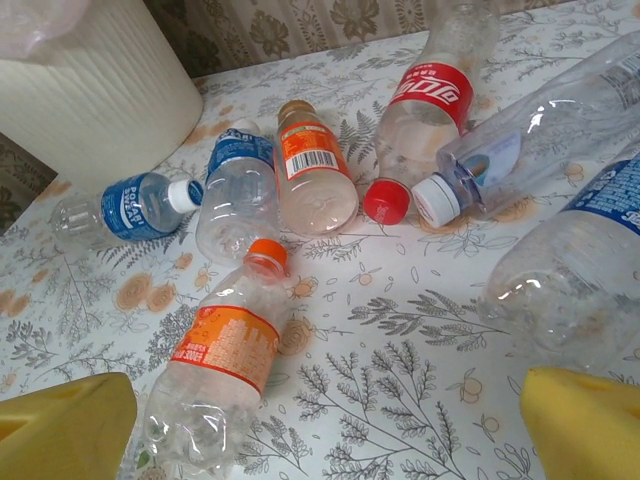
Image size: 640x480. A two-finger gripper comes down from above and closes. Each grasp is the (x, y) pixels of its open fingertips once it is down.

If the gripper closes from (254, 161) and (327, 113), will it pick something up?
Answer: No

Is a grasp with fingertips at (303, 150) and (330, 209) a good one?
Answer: No

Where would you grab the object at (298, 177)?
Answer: [[274, 187], [356, 150]]

